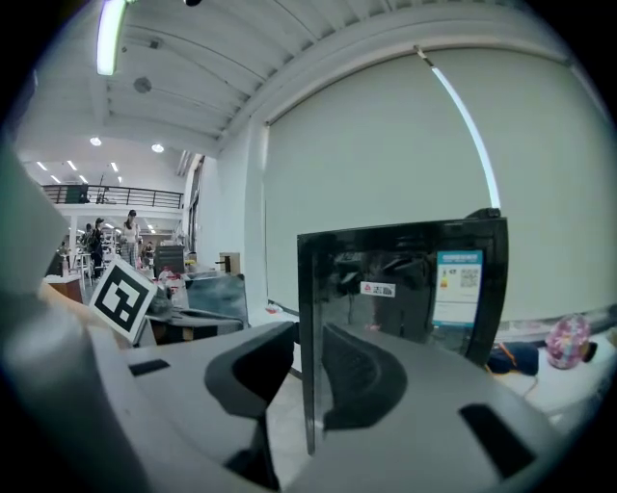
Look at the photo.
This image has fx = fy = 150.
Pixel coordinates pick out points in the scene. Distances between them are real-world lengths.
* **the point at (210, 137) ↔ the point at (359, 154) distance:** 247 centimeters
* **the point at (312, 221) distance from the point at (342, 267):** 84 centimeters
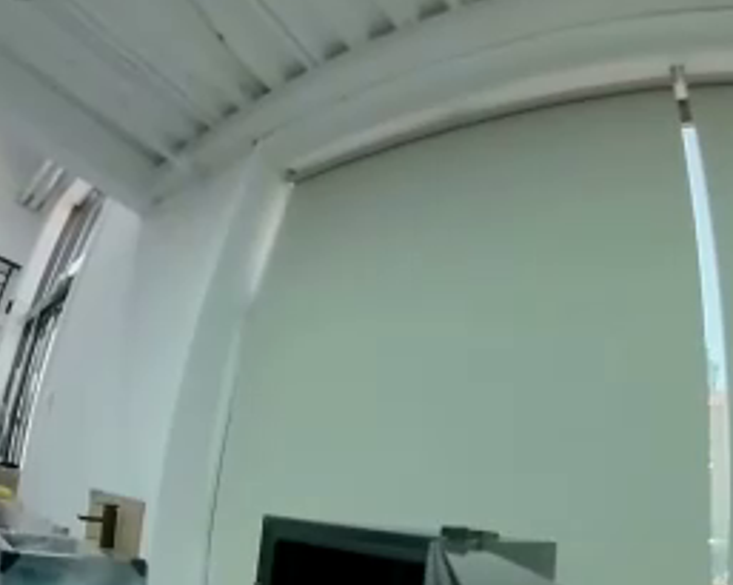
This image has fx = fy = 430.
* **the point at (377, 204) ↔ the point at (229, 492) distance:** 124 centimeters
* **the point at (295, 112) distance from the point at (383, 266):** 100 centimeters
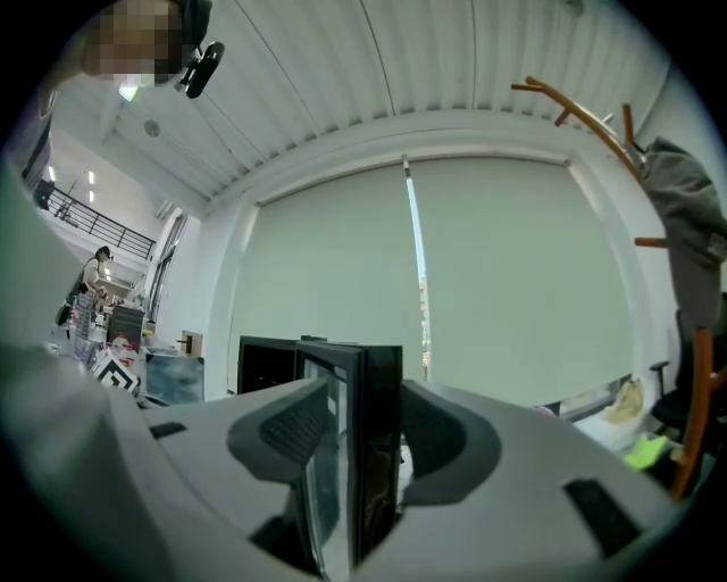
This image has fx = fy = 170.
* **the point at (419, 343) ↔ the point at (456, 149) distance:** 163 centimeters
* **the point at (307, 159) distance from the point at (366, 139):** 61 centimeters
